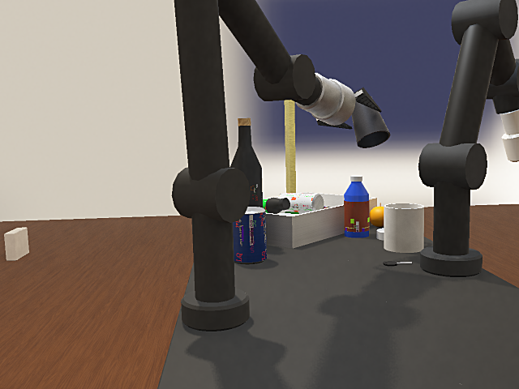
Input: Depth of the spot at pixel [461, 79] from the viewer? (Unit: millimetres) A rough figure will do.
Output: 951 mm
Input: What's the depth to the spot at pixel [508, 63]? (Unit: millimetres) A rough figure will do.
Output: 1065 mm
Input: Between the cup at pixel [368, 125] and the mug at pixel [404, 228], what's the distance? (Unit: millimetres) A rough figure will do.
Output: 236 mm
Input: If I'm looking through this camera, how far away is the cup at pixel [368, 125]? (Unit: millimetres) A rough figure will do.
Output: 1072 mm
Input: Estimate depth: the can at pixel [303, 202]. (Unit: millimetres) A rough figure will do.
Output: 1400 mm
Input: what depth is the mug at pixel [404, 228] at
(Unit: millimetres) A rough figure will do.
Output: 1106 mm
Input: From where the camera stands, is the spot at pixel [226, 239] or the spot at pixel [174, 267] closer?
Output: The spot at pixel [226, 239]
